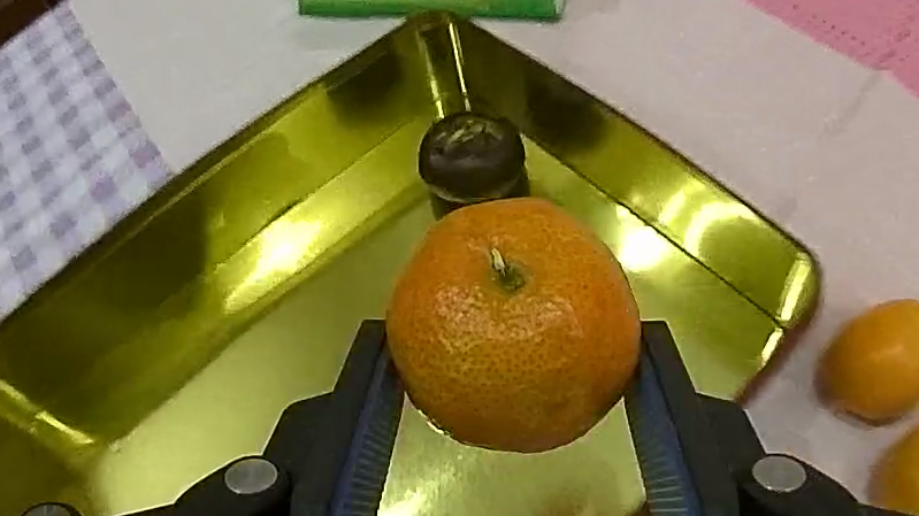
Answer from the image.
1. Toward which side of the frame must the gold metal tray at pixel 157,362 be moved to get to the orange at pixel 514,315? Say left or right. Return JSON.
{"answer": "right"}
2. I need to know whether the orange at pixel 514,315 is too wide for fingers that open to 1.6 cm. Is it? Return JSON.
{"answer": true}
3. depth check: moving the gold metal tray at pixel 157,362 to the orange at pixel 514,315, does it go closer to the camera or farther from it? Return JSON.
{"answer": "closer"}
